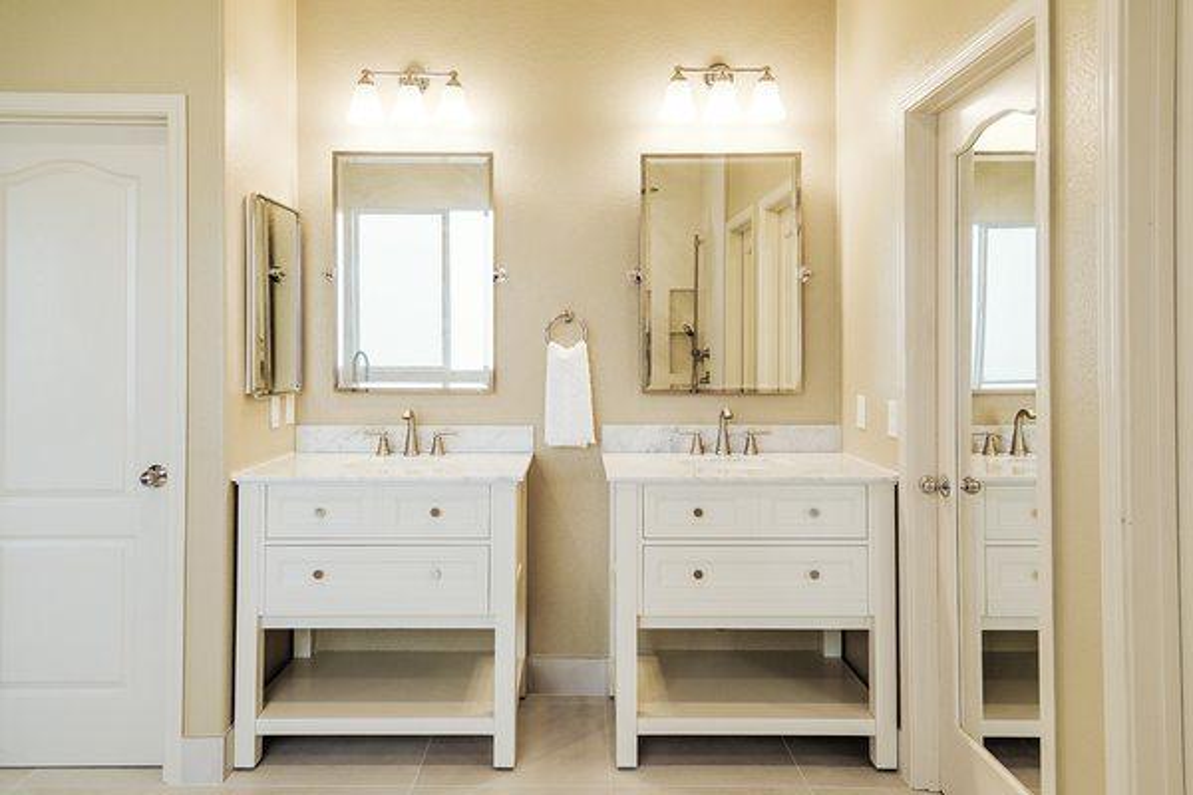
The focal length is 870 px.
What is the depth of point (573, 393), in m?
3.250
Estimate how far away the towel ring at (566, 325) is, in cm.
333.2
